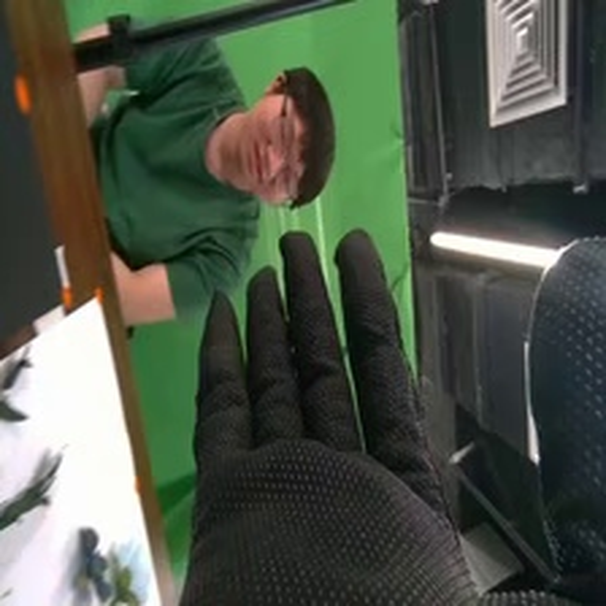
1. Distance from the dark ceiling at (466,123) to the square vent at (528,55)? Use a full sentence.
The vector from the square vent at (528,55) to the dark ceiling at (466,123) has a length of 424 mm.
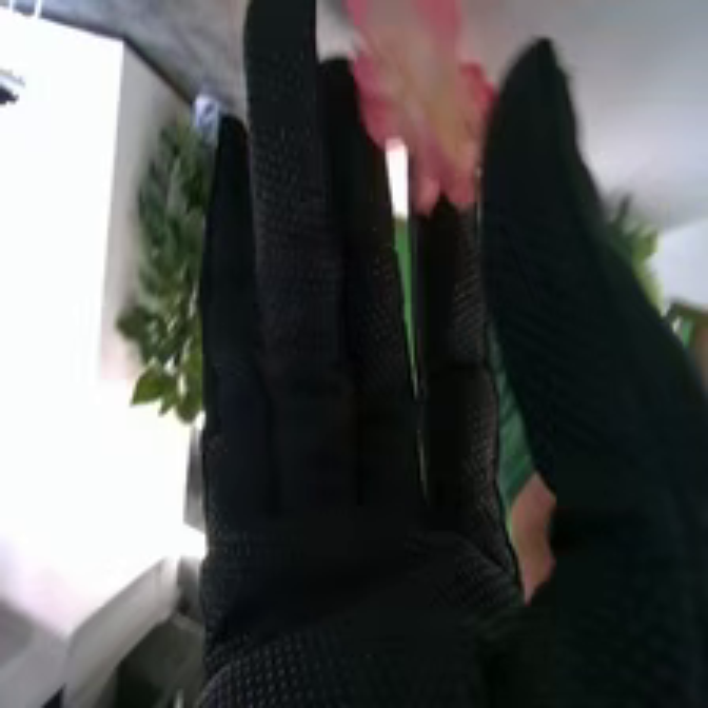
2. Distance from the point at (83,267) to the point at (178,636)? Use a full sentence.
The vector from the point at (178,636) to the point at (83,267) has a length of 1647 mm.
